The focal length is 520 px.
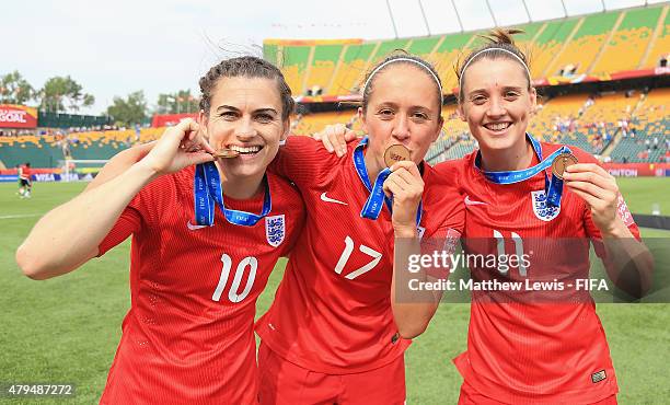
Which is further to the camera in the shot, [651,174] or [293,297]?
[651,174]

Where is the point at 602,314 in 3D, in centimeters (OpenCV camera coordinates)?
(295, 124, 577)

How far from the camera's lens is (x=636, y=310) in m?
5.91

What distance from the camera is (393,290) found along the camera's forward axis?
2.25m

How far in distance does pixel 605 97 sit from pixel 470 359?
41.9m

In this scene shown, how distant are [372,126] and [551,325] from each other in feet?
4.01

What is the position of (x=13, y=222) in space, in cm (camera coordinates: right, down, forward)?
(-852, 54, 1385)

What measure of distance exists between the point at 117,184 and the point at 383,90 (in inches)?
47.7

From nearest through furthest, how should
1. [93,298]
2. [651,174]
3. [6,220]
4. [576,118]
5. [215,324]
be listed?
[215,324]
[93,298]
[6,220]
[651,174]
[576,118]

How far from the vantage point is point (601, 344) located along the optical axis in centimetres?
245

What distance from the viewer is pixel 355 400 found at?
8.36 feet

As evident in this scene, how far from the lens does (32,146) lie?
44.1 metres

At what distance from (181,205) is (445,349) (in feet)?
11.3

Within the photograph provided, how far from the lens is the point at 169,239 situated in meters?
2.12

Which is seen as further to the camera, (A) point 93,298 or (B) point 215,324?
(A) point 93,298

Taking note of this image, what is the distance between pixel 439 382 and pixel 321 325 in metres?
1.96

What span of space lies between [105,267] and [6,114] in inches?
1925

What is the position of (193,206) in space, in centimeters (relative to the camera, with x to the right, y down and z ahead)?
(-58, 2, 214)

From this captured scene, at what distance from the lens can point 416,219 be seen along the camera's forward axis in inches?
91.7

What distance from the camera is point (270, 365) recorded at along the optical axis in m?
2.69

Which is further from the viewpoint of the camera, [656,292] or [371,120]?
[656,292]

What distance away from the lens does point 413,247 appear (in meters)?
2.19

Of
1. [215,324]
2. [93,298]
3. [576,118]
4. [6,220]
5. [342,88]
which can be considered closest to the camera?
[215,324]
